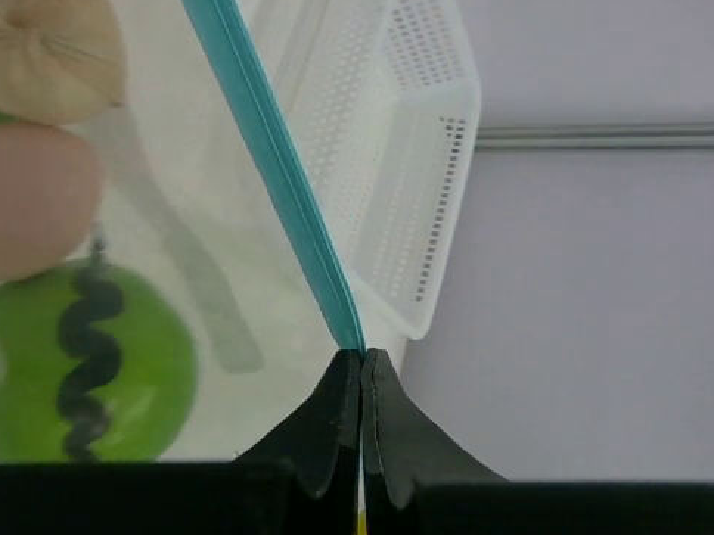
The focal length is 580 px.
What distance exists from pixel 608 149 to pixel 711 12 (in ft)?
0.937

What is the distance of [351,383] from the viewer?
0.380 ft

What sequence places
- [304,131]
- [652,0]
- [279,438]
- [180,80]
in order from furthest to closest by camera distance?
[652,0] > [304,131] > [180,80] > [279,438]

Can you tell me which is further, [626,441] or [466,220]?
[466,220]

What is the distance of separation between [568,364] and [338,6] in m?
0.545

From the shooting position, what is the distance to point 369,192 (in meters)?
0.712

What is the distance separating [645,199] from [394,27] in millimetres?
443

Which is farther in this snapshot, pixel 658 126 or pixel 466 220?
pixel 466 220

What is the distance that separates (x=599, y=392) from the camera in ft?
2.499

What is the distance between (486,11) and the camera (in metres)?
0.691

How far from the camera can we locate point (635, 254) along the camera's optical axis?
2.645 ft

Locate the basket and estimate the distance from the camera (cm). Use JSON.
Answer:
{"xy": [394, 158], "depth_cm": 73.7}

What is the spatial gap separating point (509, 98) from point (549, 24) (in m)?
0.161

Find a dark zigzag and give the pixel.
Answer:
(99,358)

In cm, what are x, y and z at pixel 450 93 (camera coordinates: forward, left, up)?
(73.2, -11.8, 21.8)

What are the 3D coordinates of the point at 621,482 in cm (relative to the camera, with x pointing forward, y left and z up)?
(3.3, -1.5, -1.3)

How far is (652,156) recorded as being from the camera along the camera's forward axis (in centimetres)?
84.4

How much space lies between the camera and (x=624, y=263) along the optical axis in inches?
31.81

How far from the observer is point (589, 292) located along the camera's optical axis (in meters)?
0.814
